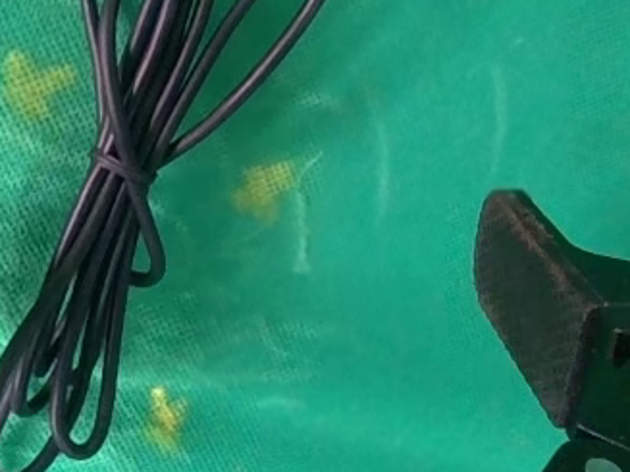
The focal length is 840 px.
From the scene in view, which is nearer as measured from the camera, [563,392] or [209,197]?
[563,392]

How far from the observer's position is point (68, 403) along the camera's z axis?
0.584 ft

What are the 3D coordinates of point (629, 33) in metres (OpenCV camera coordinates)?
(0.074, -0.049, 0.216)

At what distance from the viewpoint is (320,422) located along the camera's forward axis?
223 millimetres

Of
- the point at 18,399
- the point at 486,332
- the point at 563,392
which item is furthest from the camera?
the point at 486,332

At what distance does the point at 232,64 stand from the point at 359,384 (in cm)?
9.2

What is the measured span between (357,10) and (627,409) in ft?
0.360

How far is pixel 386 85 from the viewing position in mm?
193

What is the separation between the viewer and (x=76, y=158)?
0.552ft

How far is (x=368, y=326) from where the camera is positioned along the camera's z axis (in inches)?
8.57

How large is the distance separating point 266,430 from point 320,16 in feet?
0.340

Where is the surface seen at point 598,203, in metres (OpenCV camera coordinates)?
(0.071, -0.009, 0.232)

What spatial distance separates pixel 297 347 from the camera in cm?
21.1

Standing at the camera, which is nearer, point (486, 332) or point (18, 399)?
point (18, 399)

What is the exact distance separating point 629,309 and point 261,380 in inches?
4.20

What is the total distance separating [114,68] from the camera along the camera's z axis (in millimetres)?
156

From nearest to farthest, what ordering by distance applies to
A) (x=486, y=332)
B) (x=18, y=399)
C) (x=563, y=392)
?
1. (x=563, y=392)
2. (x=18, y=399)
3. (x=486, y=332)

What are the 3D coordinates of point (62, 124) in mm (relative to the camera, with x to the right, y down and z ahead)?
(-51, -23, 164)

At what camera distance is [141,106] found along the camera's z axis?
0.527ft

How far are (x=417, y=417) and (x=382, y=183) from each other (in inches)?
2.74

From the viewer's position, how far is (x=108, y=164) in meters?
0.160

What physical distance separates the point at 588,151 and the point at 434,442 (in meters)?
0.087
